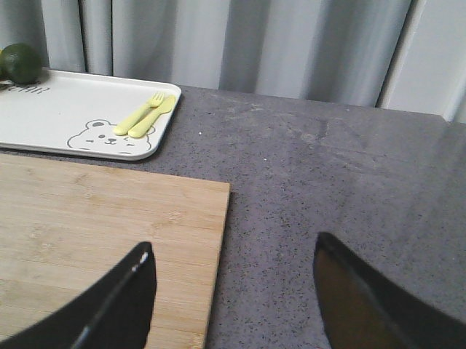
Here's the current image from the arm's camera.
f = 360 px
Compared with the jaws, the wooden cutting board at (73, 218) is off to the left.
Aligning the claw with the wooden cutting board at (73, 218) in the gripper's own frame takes 16.5cm left and 10.8cm down.
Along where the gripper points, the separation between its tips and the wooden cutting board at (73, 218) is 22.7cm.
